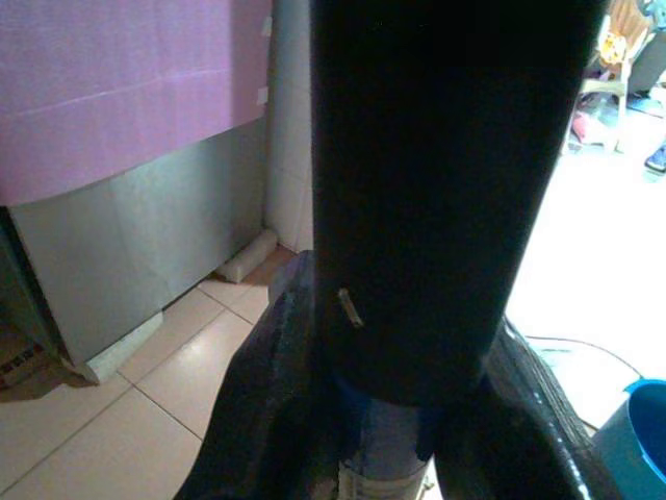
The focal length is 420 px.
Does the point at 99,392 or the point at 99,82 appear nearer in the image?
the point at 99,82

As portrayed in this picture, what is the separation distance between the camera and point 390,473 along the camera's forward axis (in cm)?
7.6

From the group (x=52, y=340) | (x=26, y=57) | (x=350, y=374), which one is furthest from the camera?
(x=52, y=340)

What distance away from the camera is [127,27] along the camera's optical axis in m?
0.575

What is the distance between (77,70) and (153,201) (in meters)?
0.280

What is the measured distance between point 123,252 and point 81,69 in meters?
0.341

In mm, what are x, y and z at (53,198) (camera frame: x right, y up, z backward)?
(-398, 66, -603)

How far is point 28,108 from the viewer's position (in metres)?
0.513

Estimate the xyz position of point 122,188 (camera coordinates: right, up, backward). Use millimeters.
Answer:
(-350, 94, -704)

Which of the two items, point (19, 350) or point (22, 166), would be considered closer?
point (22, 166)

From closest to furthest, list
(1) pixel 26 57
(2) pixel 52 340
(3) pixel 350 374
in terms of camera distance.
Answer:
(3) pixel 350 374
(1) pixel 26 57
(2) pixel 52 340

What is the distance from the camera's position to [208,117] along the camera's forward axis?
793mm

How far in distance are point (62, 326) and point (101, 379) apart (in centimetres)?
17.9

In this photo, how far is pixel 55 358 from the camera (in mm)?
890

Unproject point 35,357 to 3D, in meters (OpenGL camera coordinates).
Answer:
(-0.616, -0.234, -0.881)

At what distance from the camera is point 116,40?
1.868 ft

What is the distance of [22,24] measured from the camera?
47.4 centimetres

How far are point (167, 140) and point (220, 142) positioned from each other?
147 mm

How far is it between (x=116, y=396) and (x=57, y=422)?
4.08 inches

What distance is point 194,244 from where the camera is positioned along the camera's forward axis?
94.4 cm

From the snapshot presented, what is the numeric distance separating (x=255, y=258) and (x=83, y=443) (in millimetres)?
556

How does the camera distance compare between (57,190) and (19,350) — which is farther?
(19,350)

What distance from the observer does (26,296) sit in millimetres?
728
